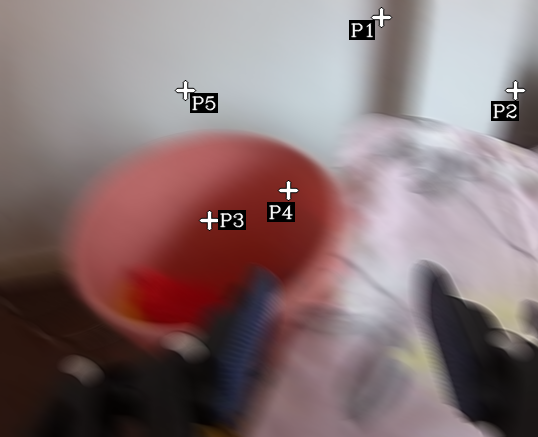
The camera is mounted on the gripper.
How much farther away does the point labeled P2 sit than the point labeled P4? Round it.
65 cm
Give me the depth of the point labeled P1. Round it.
66 cm
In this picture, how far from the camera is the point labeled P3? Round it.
42 cm
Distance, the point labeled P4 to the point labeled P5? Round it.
45 cm
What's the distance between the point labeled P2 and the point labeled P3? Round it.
118 cm
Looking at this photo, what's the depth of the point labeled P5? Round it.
70 cm
